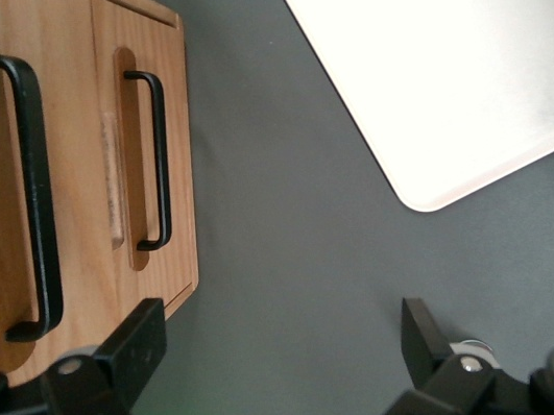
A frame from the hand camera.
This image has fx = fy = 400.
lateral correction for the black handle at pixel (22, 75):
left
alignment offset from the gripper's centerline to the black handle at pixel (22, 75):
15 cm to the left; 9 cm up
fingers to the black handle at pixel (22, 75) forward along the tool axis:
8 cm
